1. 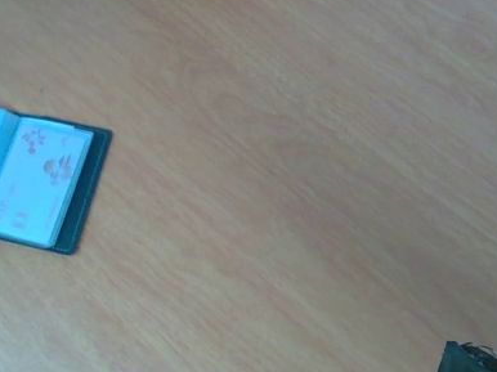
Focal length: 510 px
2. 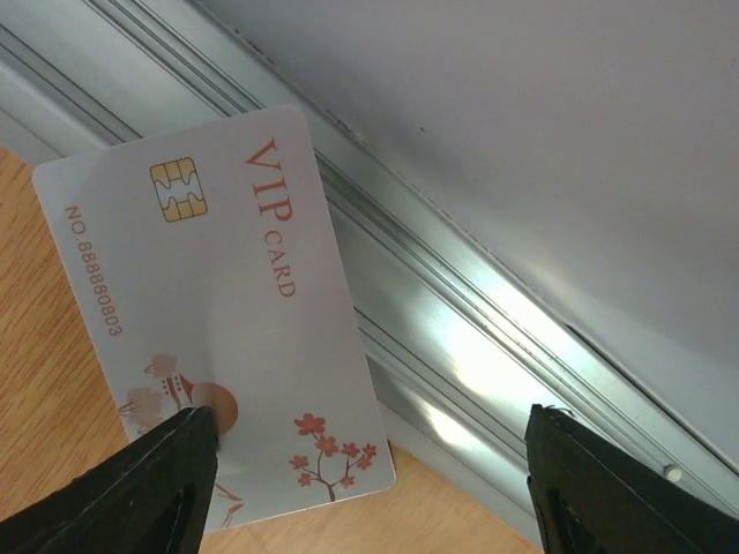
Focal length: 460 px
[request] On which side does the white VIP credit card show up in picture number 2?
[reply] left
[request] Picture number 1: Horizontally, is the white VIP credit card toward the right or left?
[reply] left
